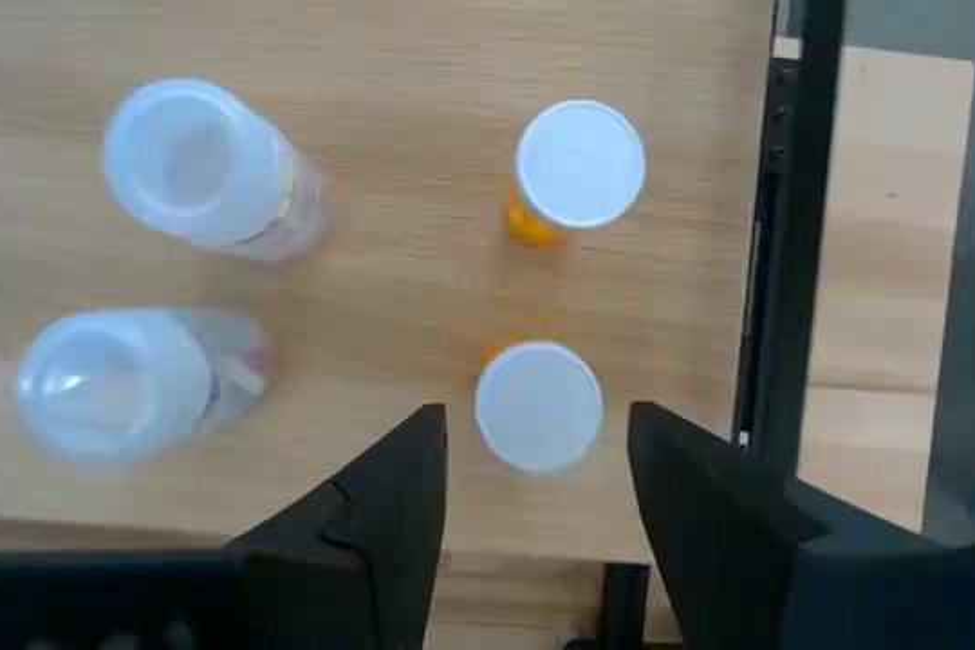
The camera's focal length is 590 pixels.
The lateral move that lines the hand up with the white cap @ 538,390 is 0.1 centimeters left.
